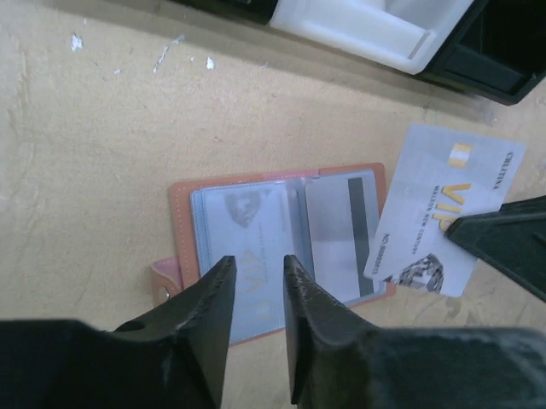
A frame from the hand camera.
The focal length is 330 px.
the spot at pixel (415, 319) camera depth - 27.6 centimetres
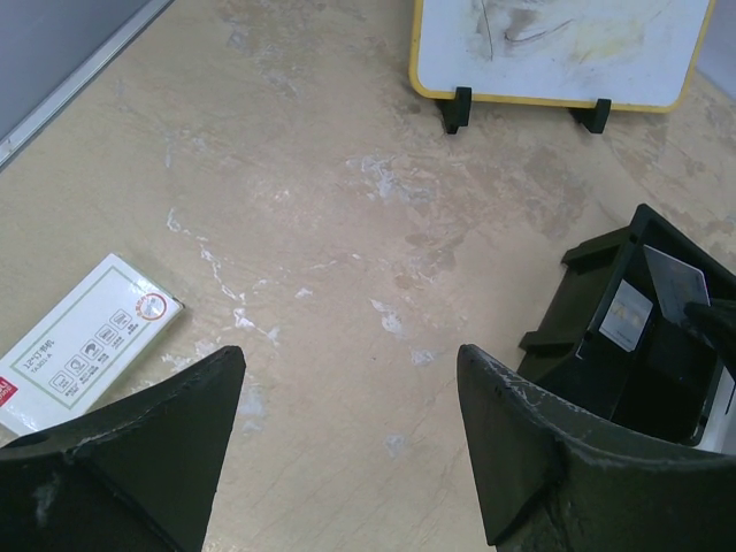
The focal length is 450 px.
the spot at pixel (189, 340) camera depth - 31.4 centimetres
